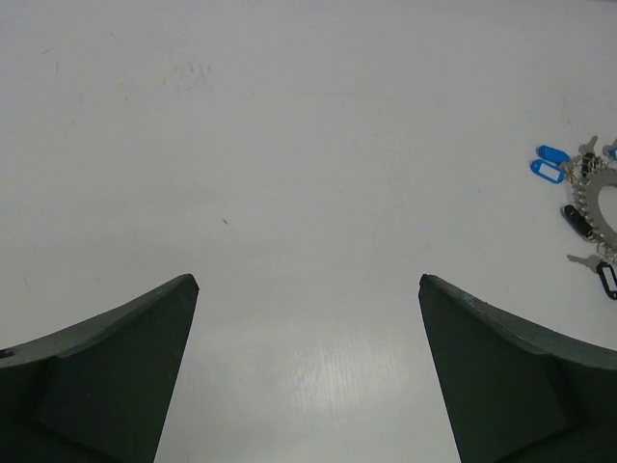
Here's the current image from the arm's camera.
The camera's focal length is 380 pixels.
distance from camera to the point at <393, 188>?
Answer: 17.3 inches
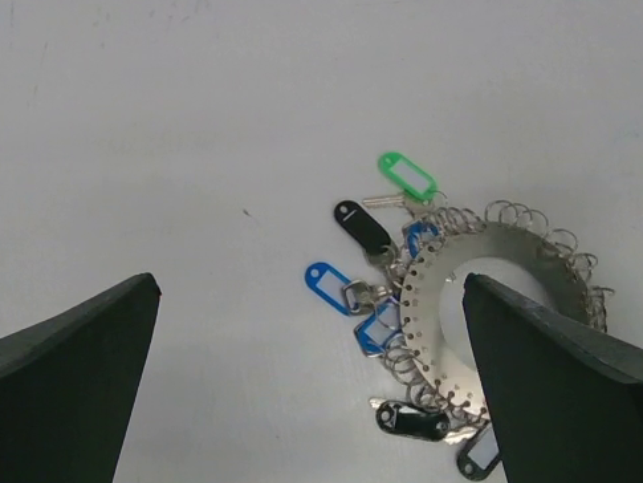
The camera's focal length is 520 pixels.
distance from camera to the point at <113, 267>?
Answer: 14.1 inches
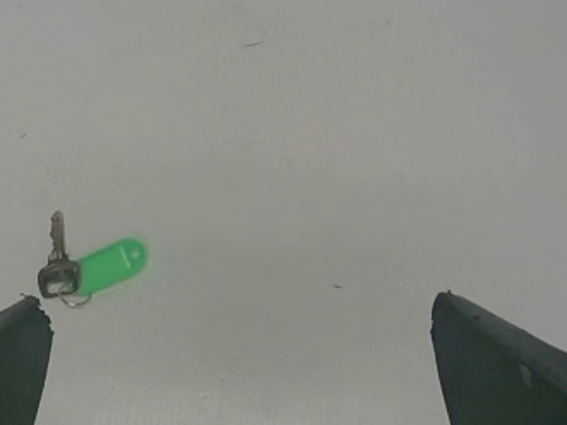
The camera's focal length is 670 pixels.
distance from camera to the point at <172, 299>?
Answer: 14.7 inches
